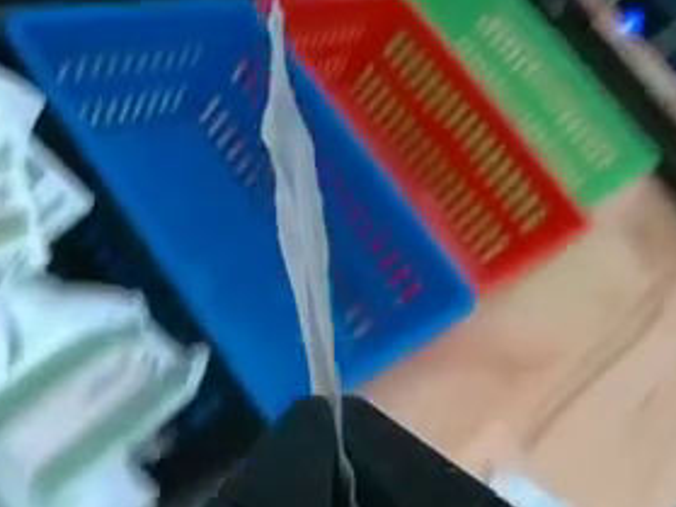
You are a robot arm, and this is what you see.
The distance from the camera to the surface at <144, 173> is 31 cm.
Comparing how far the surface at <473, 403> and the surface at <81, 238> are from the camera, the nearer is the surface at <81, 238>.
The segment joining the surface at <473, 403> and the surface at <638, 214> has a length of 27 cm.
